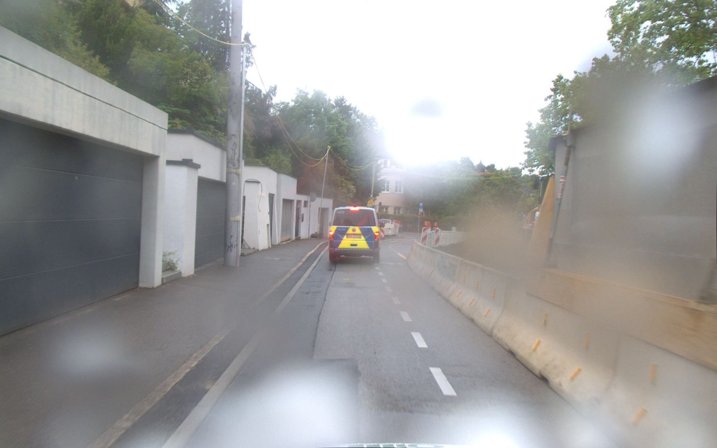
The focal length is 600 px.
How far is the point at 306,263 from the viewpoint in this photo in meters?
20.2

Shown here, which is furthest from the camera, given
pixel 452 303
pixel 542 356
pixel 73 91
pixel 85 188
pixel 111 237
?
pixel 452 303

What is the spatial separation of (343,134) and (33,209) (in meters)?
48.0

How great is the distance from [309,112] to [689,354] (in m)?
46.5

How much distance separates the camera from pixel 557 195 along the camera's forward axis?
25.1 ft

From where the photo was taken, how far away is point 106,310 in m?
8.44

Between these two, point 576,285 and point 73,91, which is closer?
point 576,285

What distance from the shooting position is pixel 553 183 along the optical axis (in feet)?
24.9

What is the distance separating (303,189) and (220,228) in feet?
83.8

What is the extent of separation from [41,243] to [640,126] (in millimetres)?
6861

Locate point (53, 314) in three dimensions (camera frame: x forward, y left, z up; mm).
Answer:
(7783, 4009, -1163)

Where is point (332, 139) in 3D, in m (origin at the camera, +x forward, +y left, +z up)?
(50.43, 2.67, 6.44)

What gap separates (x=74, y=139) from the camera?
8.29 meters

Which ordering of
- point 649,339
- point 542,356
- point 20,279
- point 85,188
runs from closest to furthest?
point 649,339 → point 542,356 → point 20,279 → point 85,188

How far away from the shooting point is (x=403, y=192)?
76.9 metres

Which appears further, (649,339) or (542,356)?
(542,356)

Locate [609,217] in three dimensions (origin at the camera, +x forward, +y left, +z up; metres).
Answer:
(6.21, -2.52, 0.03)

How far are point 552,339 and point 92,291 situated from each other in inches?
256

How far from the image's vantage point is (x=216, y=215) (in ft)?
57.5

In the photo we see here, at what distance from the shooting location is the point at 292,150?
133 feet

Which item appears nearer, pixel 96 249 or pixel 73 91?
pixel 73 91

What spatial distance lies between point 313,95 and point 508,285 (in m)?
44.2

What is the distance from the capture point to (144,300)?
31.6ft
